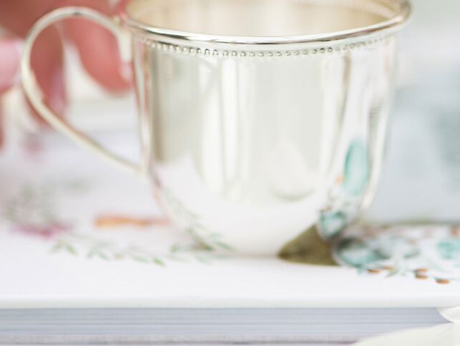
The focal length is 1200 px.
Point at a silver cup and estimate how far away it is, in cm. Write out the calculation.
Location: (256, 99)
Edges: (22, 73), (387, 113)
Size in the image = sqrt((387 - 22)^2 + (113 - 73)^2) = 367 px
Real size: about 8.4 cm
Distance = focal length * real size / size in the image = 1200 * 8.4 / 367 = 27.5 cm
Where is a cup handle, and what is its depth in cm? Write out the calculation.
Location: (39, 95)
Edges: (55, 11), (85, 146)
Size in the image = sqrt((85 - 55)^2 + (146 - 11)^2) = 138 px
Real size: about 3.4 cm
Distance = focal length * real size / size in the image = 1200 * 3.4 / 138 = 29.6 cm
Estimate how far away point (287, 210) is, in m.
0.27
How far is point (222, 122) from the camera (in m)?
0.27
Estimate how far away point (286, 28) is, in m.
0.32
